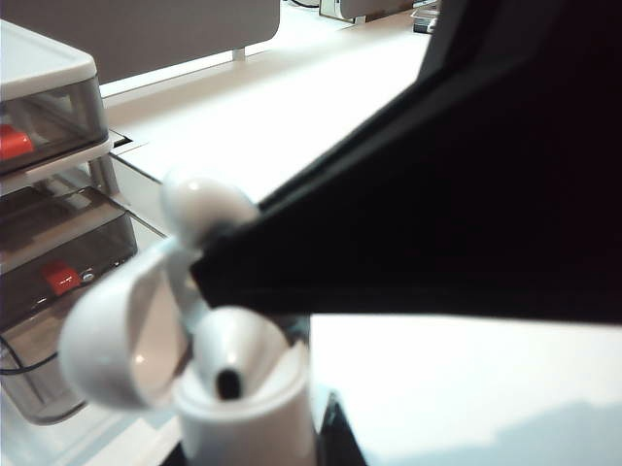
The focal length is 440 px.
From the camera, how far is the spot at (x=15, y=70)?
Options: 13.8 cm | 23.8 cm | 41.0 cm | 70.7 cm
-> 23.8 cm
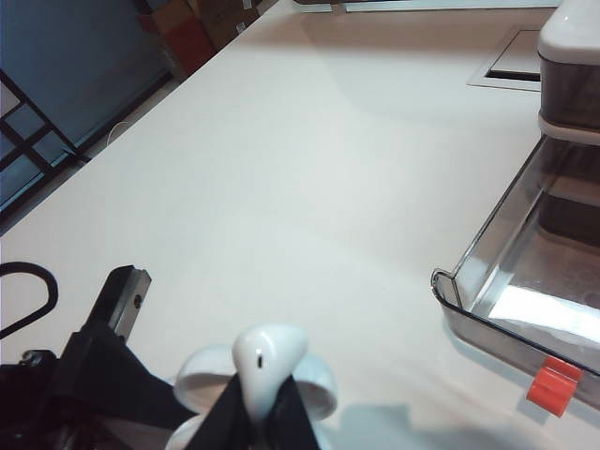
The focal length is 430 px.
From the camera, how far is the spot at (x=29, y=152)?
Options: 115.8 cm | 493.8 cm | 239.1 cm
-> 239.1 cm
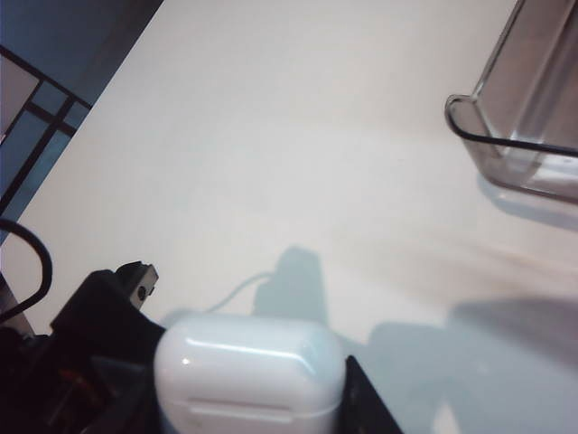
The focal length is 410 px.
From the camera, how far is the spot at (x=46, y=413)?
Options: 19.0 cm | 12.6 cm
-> 12.6 cm
